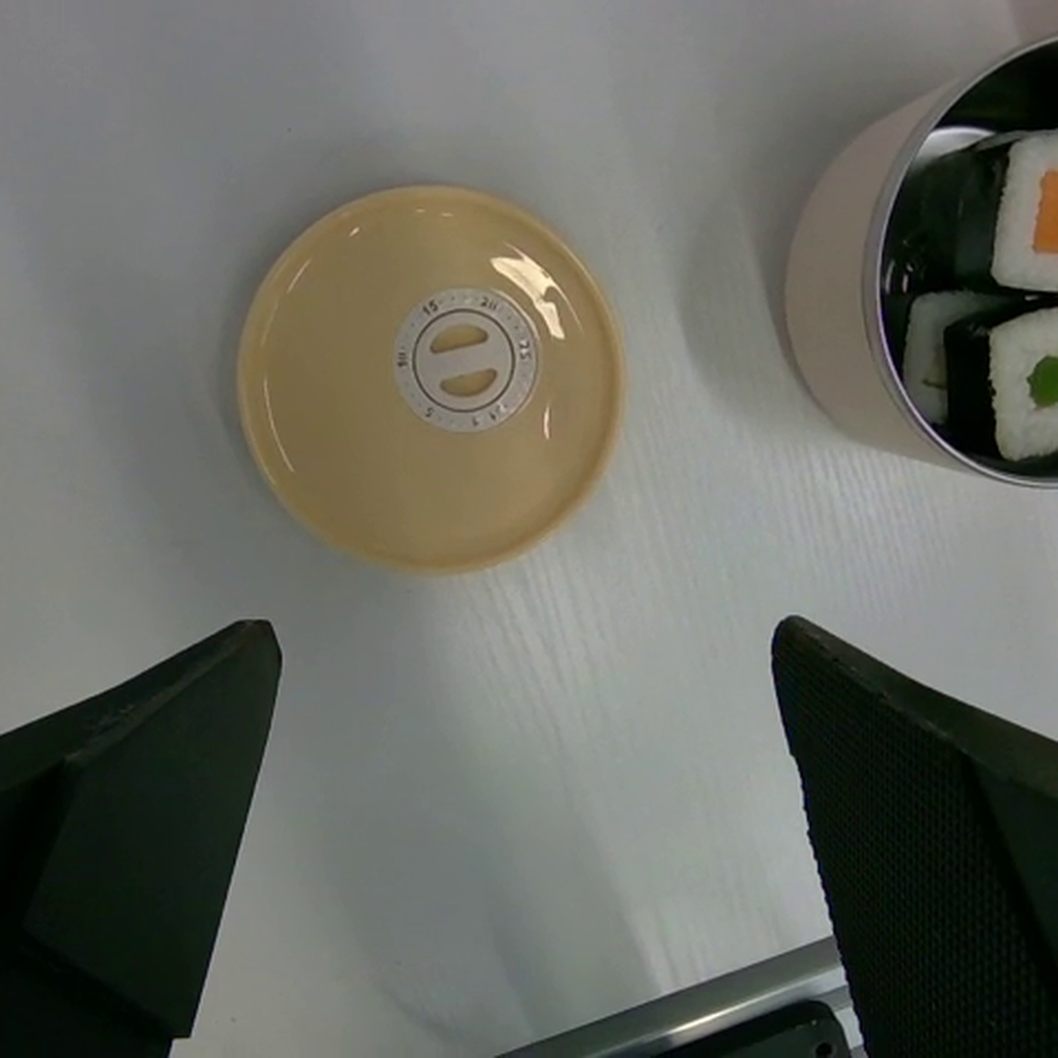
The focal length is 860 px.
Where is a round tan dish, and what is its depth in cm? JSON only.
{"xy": [430, 375], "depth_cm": 26.0}
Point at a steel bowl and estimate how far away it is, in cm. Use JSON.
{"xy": [832, 265], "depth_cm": 23.9}
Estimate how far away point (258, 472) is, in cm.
26.8
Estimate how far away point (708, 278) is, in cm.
27.2
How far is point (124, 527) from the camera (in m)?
0.267
